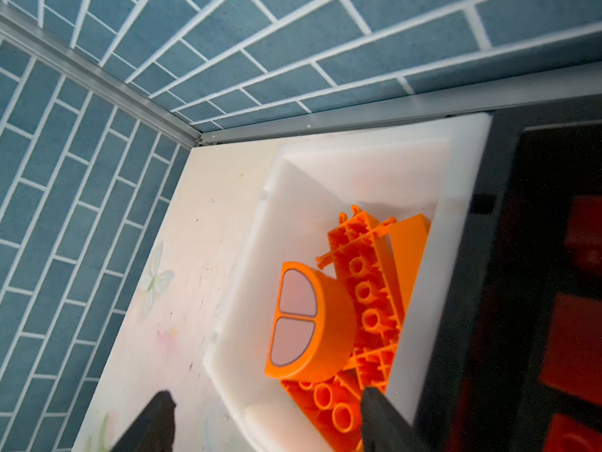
The white bin @ (376, 154) left of the gripper? Reply YES or NO. Answer: NO
The black bin @ (500, 234) left of the gripper? Reply YES or NO. Answer: NO
How much approach distance remains between the fingertips and the black bin @ (500, 234)? A rough figure will do. Answer: About 0.03 metres.
on the wrist cam picture how far up or down is the black bin @ (500, 234) from where the fingers aim
A rough figure will do. Answer: 0.04 metres up.
Project the fingertip-to-white bin @ (376, 154) vector onto the approach axis: how long is it? A rough figure will do. Answer: Approx. 0.09 metres.
